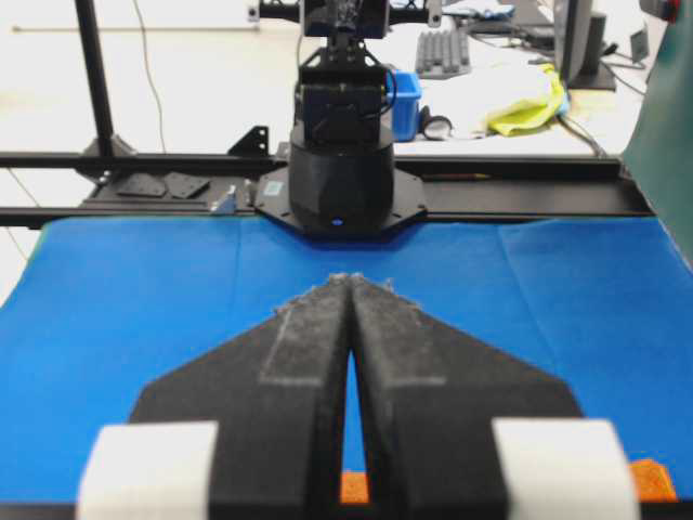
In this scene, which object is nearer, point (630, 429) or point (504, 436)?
point (504, 436)

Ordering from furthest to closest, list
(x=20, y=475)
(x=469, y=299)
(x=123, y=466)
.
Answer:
(x=469, y=299)
(x=20, y=475)
(x=123, y=466)

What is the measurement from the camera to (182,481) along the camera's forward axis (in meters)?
0.075

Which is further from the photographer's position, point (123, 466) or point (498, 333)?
point (498, 333)

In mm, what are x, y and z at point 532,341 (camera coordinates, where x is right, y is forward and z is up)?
(151, 561, -57)

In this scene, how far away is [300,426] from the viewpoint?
3.12 inches

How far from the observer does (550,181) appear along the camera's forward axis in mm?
832

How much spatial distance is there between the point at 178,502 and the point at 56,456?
0.425 metres

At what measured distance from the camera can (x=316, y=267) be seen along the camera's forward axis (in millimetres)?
662

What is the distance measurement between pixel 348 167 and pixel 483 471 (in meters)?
0.606

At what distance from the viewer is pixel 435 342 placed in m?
0.105

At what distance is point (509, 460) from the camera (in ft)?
0.250

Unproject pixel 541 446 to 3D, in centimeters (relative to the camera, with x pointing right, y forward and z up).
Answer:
(2.2, 7.6, -1.9)

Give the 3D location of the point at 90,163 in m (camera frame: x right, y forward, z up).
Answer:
(-0.304, 0.851, 0.130)

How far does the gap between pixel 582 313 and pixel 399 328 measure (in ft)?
1.697

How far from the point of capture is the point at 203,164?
84.4 cm

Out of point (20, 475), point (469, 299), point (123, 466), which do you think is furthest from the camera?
point (469, 299)

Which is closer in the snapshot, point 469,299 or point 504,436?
point 504,436

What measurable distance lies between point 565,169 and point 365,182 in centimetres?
28.7

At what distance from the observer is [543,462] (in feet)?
0.250

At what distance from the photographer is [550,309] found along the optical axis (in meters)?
0.597

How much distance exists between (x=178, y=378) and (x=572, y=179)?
815mm

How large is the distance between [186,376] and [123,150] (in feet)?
2.691
